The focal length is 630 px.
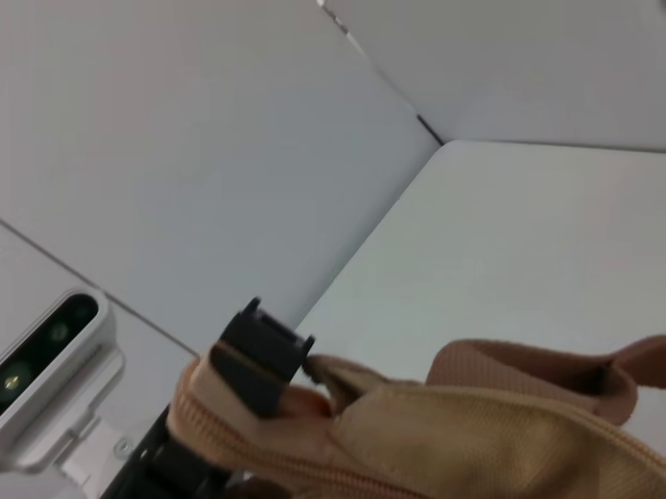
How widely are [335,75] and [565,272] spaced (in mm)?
388

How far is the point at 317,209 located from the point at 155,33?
270 mm

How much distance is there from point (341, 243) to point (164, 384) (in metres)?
0.27

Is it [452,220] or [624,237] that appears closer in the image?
[624,237]

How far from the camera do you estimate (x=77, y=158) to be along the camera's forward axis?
0.66 meters

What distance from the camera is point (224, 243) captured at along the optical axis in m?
0.74

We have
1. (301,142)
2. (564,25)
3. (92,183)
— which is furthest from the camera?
(301,142)

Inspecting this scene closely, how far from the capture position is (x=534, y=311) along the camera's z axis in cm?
51.9

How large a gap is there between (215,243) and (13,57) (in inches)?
10.92

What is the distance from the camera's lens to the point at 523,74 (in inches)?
22.85

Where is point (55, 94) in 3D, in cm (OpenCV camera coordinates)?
(-28.7, -15.9, 64.2)

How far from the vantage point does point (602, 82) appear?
0.51 metres

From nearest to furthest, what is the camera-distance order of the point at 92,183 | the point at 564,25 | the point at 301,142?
1. the point at 564,25
2. the point at 92,183
3. the point at 301,142

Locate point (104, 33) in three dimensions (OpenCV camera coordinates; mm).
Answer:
(-241, -223, 652)

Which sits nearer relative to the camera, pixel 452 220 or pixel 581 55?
pixel 581 55

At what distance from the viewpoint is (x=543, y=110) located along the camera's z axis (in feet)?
2.00

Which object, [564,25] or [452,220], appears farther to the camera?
[452,220]

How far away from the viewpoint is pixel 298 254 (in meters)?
0.79

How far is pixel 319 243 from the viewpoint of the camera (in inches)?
31.39

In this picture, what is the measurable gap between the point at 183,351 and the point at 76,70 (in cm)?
33.1

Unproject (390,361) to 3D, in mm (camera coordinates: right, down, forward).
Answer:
(49, 107, 612)

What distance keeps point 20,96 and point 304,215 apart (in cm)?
33.0

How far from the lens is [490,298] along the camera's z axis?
1.854 ft
